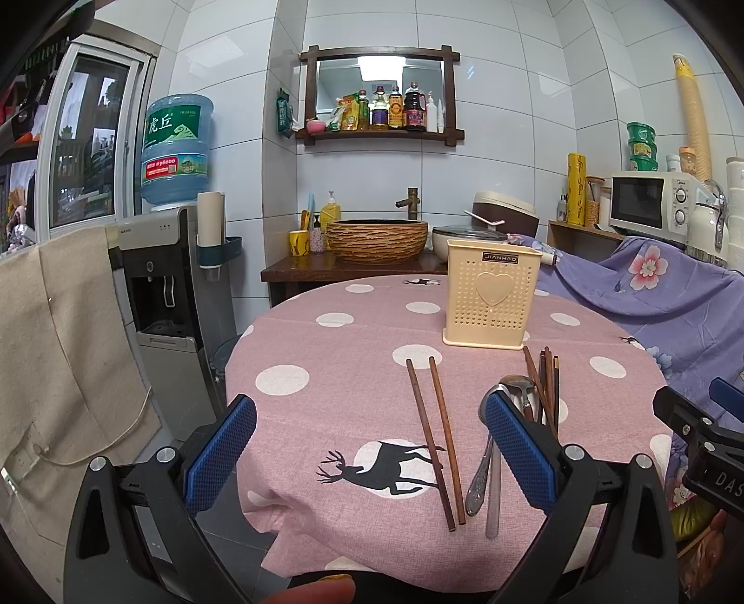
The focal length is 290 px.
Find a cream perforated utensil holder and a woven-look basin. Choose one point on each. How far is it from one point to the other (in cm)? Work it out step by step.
Cream perforated utensil holder: pixel (492, 279), depth ≈ 38.2 cm
Woven-look basin: pixel (365, 242), depth ≈ 92.3 cm
Gap across the image ≈ 26.7 cm
Depth gap = 92.3 - 38.2 = 54.1 cm
Distance = √(gap across the image² + depth gap²) = √(26.7² + 54.1²) = 60.3 cm
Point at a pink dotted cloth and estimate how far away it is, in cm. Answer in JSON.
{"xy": [319, 365], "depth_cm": 38.3}
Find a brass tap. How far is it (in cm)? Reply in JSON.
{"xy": [412, 202], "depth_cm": 118.1}
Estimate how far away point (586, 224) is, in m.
1.036
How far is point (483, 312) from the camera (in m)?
0.406
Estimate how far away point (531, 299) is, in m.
0.379
